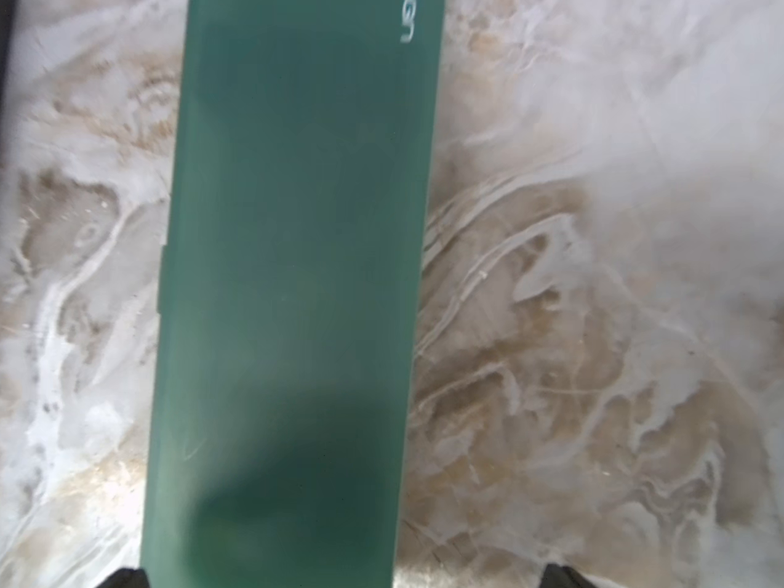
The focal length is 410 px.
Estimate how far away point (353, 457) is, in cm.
10.9
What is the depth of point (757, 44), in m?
0.132
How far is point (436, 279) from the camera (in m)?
0.134
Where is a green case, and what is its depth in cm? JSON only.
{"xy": [292, 255], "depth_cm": 10.9}
